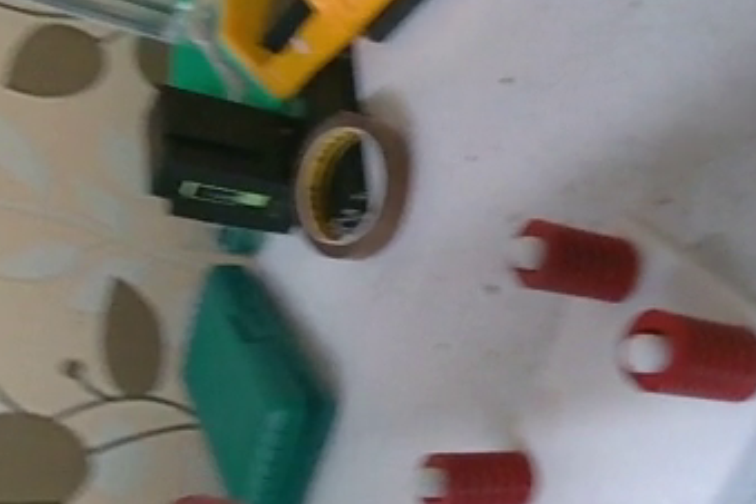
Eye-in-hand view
width of the red spring at (x=567, y=259) ... 27 millimetres
the red spring at (x=567, y=259) distance from viewpoint ... 361 millimetres
